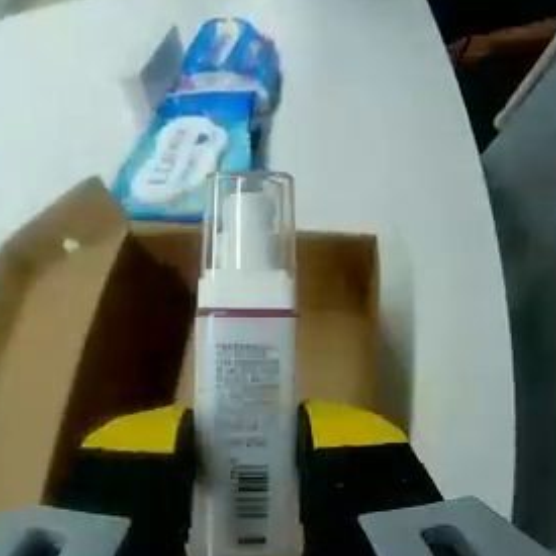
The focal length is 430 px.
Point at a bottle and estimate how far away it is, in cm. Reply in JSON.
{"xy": [245, 391], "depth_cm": 10.2}
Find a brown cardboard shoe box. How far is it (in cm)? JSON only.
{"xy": [75, 336], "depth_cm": 22.6}
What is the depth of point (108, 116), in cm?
49.4
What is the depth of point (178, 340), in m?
0.305
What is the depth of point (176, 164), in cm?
36.6
